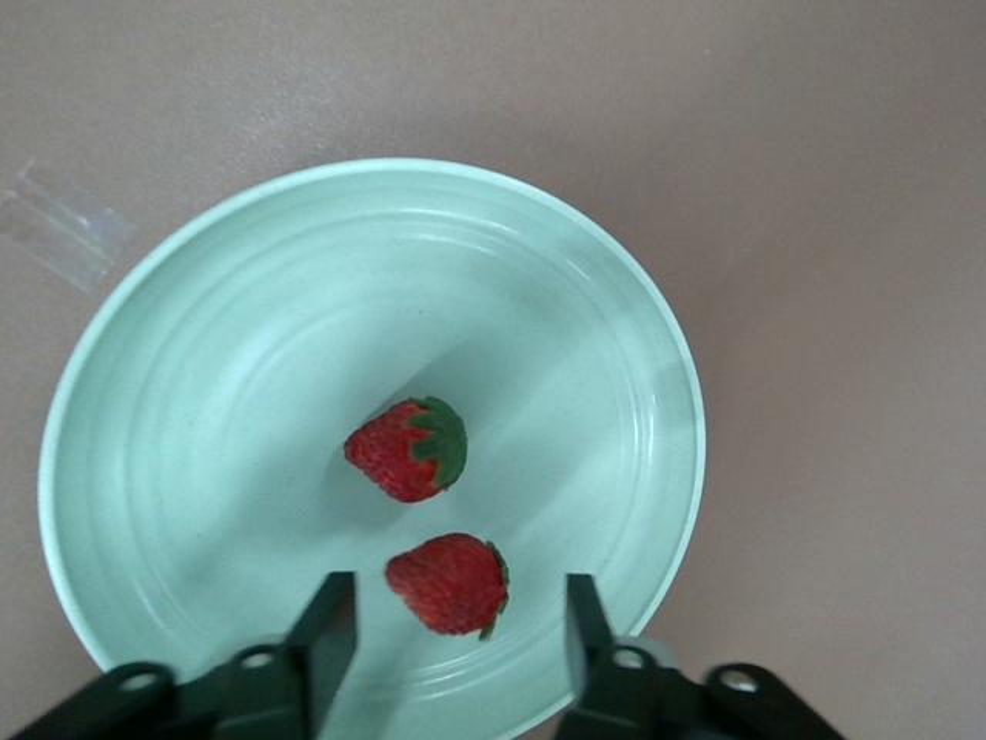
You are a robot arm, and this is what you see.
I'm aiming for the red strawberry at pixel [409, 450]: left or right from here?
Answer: Left, I think.
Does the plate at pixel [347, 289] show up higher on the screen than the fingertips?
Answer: Yes.
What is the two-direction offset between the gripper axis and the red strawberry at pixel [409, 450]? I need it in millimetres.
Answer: Shift 15 mm left and 40 mm up.
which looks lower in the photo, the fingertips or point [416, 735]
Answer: Point [416, 735] is lower in the photo.
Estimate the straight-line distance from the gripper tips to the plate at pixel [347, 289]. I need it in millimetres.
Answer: It measures 98 mm.
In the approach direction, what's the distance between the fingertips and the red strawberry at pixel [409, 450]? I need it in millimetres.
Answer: 12 mm more.
